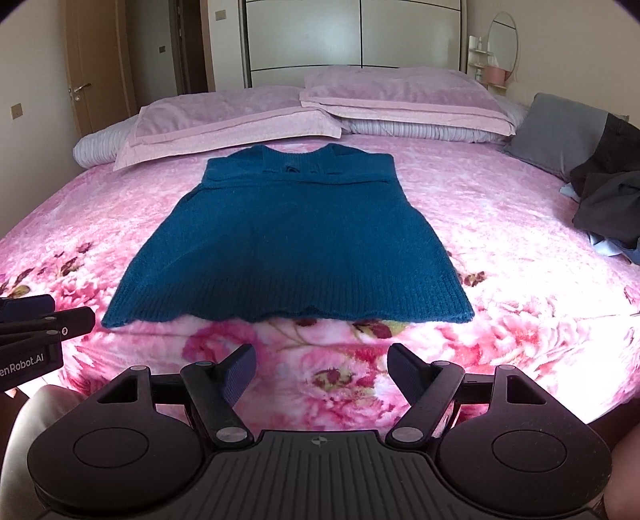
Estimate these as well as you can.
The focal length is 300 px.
How far away does the spot at column 453, row 100 sit from the point where this was shot?
Answer: 78.8 cm.
The spot at column 448, row 130 from the spot at column 372, row 352, distance?
Answer: 89.5 cm.
What's the depth to the spot at column 372, row 352?
Answer: 26.6 cm.
Which one is more in the foreground, the spot at column 367, row 384 or the spot at column 505, row 437?
Answer: The spot at column 505, row 437.
The spot at column 275, row 236 from the spot at column 453, row 100, distance?
Answer: 82.4 cm.
